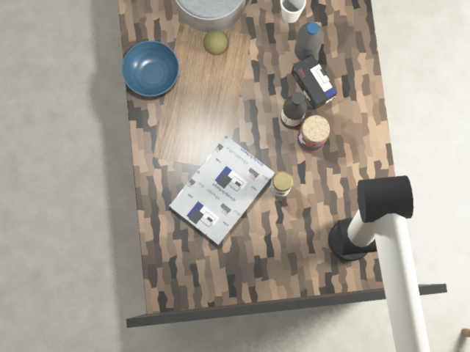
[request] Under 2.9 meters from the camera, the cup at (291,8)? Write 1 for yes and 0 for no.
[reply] 1
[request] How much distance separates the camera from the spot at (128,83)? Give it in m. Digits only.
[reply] 2.13
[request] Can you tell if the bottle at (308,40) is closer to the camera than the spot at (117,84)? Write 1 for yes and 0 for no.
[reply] 1
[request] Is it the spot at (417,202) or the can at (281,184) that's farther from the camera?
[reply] spot at (417,202)
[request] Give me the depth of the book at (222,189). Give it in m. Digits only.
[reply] 2.12
